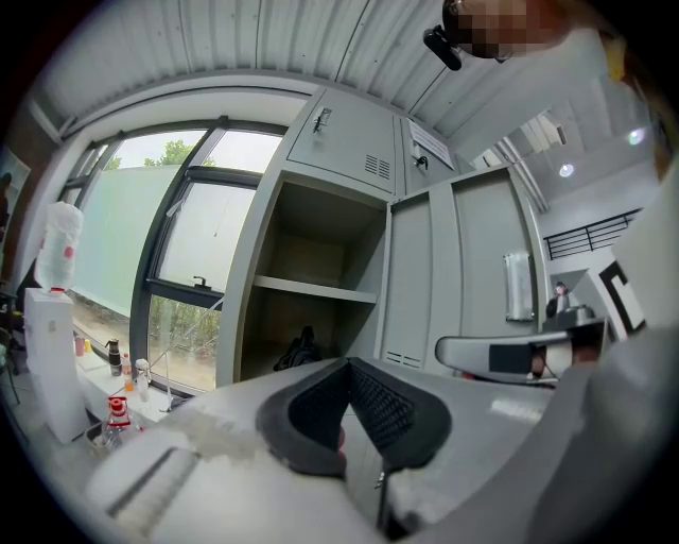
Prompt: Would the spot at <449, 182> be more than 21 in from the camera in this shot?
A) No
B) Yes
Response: A)

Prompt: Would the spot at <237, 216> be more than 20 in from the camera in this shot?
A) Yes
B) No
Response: A)

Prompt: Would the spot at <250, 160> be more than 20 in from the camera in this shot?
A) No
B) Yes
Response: B)

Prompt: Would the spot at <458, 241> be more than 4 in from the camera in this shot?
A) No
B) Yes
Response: B)

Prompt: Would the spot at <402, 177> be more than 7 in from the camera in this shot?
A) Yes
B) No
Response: A)

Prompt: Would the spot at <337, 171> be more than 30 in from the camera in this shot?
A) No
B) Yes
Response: A)

